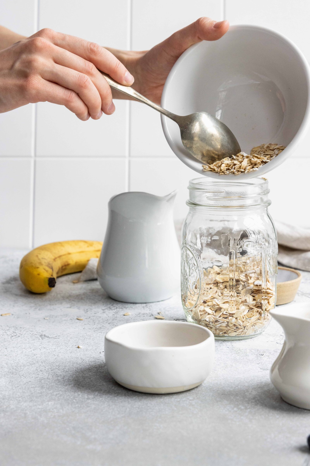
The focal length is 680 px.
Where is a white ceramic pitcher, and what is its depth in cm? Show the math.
Position in the image: (140, 249)
Endpoints: (138, 302), (142, 193)
Size in the image = sqrt((142 - 138)^2 + (302 - 193)^2) = 109 px
True size: about 10.2 cm
Distance = focal length * true size / size in the image = 680 * 10.2 / 109 = 63.6 cm
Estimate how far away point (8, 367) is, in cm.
48.4
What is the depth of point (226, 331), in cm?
53.1
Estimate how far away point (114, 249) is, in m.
0.635
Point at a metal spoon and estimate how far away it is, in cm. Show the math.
Position in the image: (194, 129)
Endpoints: (100, 71), (235, 154)
Size in the image = sqrt((235 - 100)^2 + (154 - 71)^2) = 158 px
True size: about 13.3 cm
Distance = focal length * true size / size in the image = 680 * 13.3 / 158 = 57.2 cm
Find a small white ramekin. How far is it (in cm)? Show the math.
Position in the image: (159, 355)
Endpoints: (105, 355), (213, 356)
Size in the image = sqrt((213 - 105)^2 + (356 - 355)^2) = 108 px
True size: about 7.1 cm
Distance = focal length * true size / size in the image = 680 * 7.1 / 108 = 44.7 cm
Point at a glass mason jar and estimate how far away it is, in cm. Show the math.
Position in the image: (228, 257)
Endpoints: (223, 175), (231, 339)
Size in the image = sqrt((231 - 223)^2 + (339 - 175)^2) = 164 px
True size: about 13.2 cm
Distance = focal length * true size / size in the image = 680 * 13.2 / 164 = 54.7 cm
